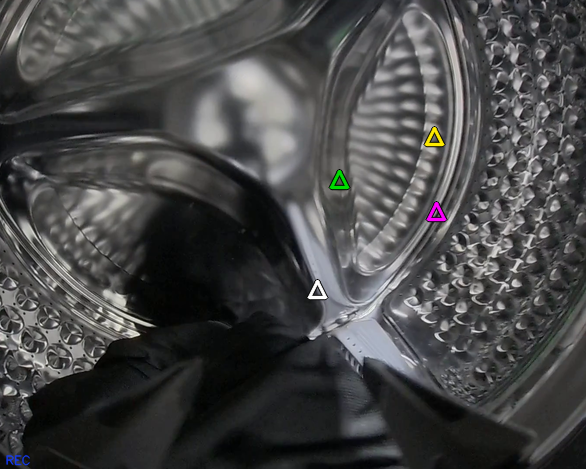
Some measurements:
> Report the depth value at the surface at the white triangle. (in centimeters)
23.2 cm.
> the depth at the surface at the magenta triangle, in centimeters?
25.1 cm.
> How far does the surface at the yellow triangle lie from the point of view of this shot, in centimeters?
22.0 cm.
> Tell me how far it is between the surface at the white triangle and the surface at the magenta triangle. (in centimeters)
17.3 cm.
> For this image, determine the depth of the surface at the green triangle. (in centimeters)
17.9 cm.
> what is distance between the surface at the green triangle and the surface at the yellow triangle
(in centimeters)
14.3 cm.
